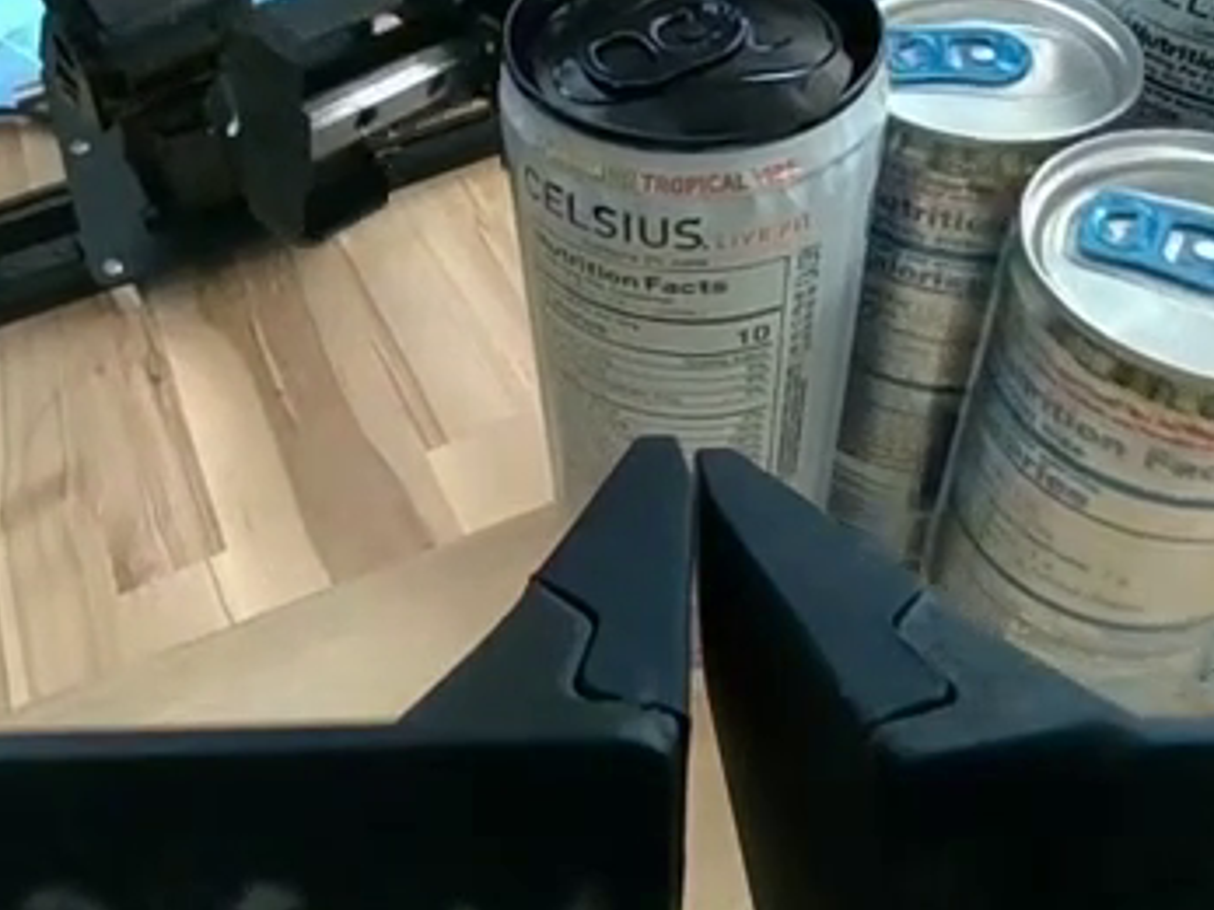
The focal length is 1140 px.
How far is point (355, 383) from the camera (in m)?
0.519
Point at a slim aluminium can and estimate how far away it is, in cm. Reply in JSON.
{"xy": [1201, 327], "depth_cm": 14.9}
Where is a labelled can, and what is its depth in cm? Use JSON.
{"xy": [690, 78], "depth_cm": 15.7}
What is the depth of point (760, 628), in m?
0.077
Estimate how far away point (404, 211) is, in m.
0.601
